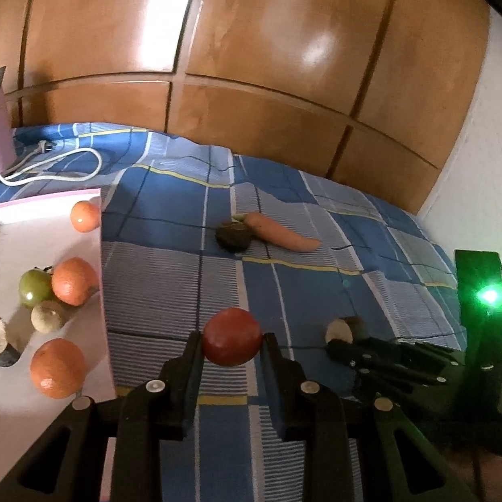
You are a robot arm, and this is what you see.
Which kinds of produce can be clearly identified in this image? Orange citrus fruits, a carrot and a tomato
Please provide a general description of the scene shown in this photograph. A bed or similar surface is covered with a blue and grey plaid cloth in front of a curved, brown panelled backing. Several pieces of produce rest on the cloth and on a pale tray at the left. Black gripper fingers are visible in the foreground, and a green light glows on a dark device at the right.
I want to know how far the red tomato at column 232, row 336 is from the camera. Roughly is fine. roughly 11 cm
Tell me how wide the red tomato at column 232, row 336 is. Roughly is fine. roughly 3 cm
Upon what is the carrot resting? The blue plaid cloth
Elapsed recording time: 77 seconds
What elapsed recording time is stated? 77 seconds
